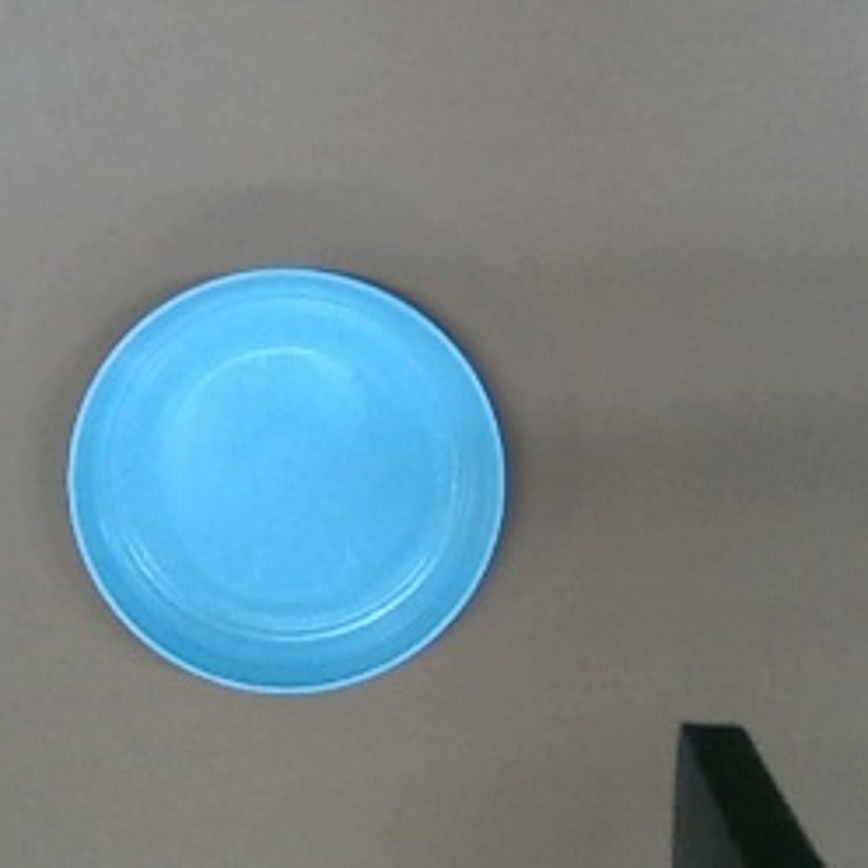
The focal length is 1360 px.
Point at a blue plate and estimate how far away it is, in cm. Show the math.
Location: (285, 446)
Edges: (68, 481), (502, 481)
Apparent size = 502 - 68 = 434 px
Real size ~ 19.9 cm
Distance from the camera = focal length * real size / apparent size = 1360 * 19.9 / 434 = 62.4 cm
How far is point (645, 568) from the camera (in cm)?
65.3
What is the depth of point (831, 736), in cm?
66.5
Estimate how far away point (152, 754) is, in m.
0.660
